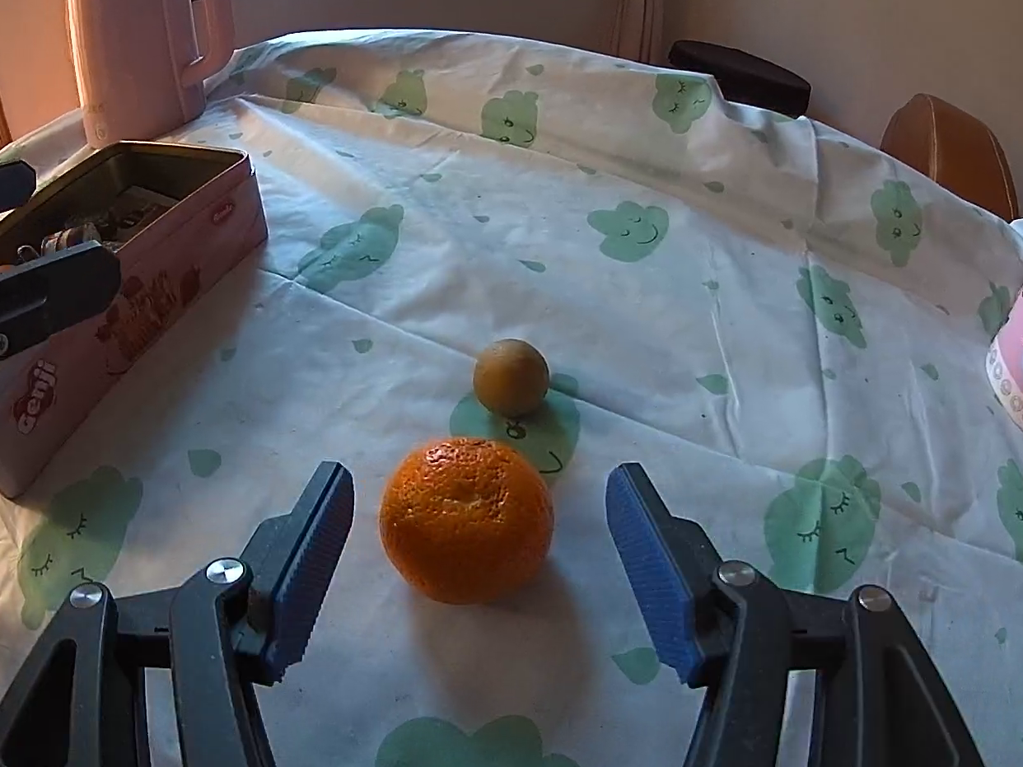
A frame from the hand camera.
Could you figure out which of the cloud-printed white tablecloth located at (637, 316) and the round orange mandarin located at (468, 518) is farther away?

the cloud-printed white tablecloth

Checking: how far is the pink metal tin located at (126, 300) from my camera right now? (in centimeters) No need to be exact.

~17 cm

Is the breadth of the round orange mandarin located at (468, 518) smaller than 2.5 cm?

no

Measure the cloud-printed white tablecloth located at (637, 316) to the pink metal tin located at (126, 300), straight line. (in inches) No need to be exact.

~9 in

